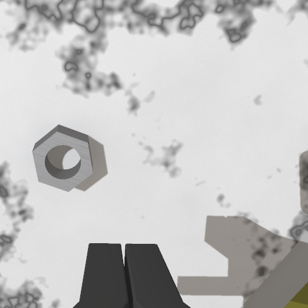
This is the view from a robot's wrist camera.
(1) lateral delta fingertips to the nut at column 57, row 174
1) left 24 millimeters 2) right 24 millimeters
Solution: 1) left 24 millimeters
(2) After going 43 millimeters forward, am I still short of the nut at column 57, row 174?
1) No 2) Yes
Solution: 2) Yes
